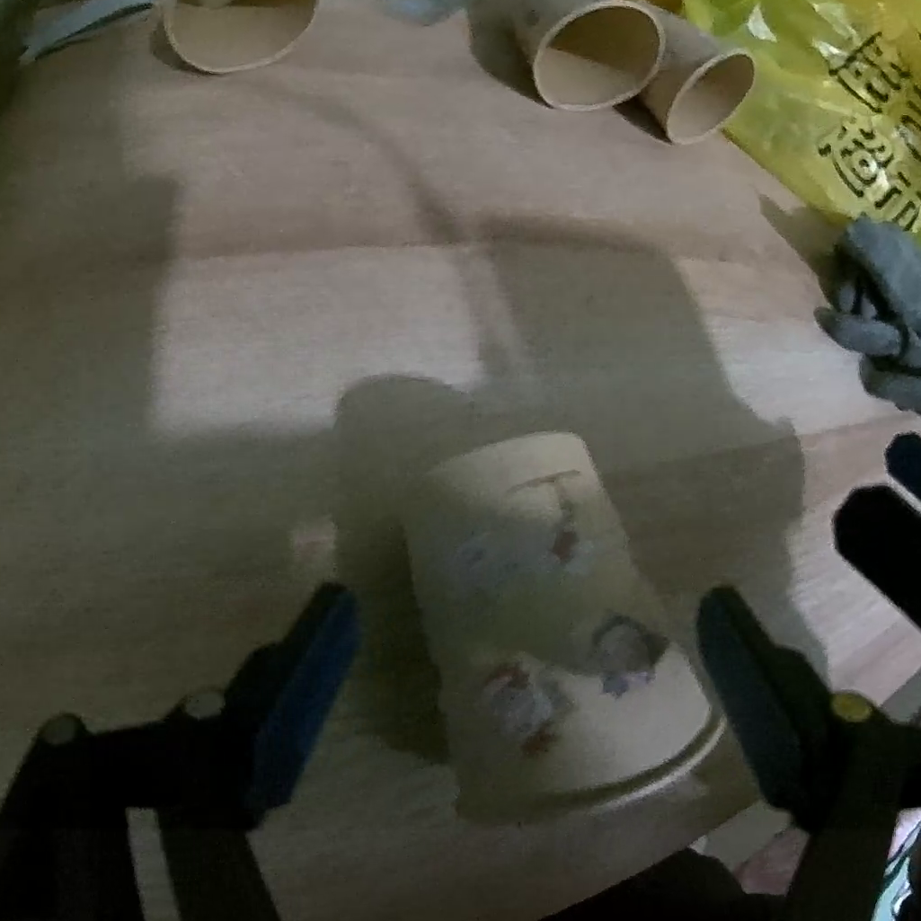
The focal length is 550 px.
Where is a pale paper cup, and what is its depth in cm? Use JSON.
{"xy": [572, 703], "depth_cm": 10.6}
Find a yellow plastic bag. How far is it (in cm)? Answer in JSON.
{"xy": [892, 106], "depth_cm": 25.8}
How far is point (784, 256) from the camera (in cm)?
28.6
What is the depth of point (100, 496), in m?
0.124
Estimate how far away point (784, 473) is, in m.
0.231
